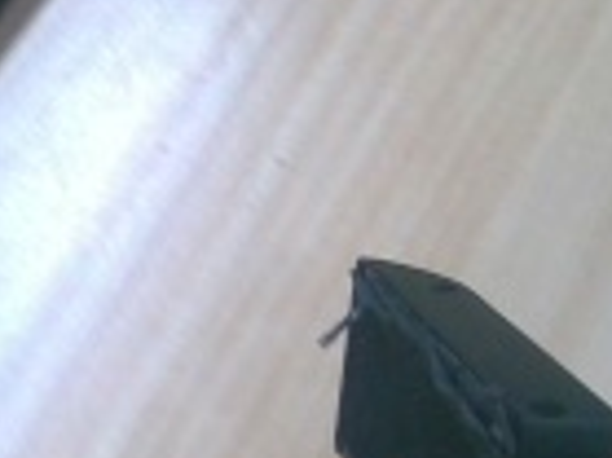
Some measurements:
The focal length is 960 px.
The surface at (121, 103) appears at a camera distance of 0.235 m.
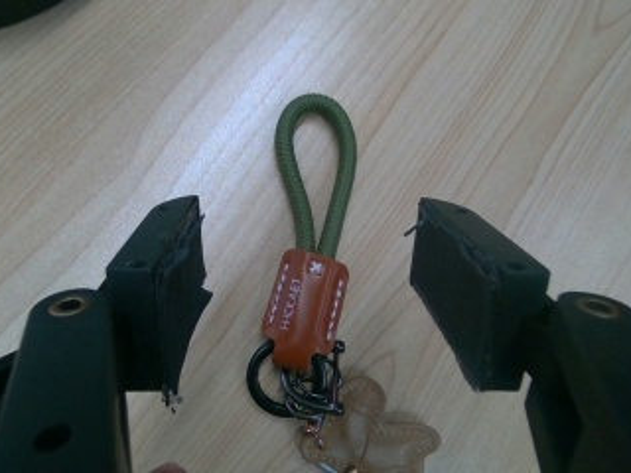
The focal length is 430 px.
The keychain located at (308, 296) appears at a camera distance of 0.150 m.
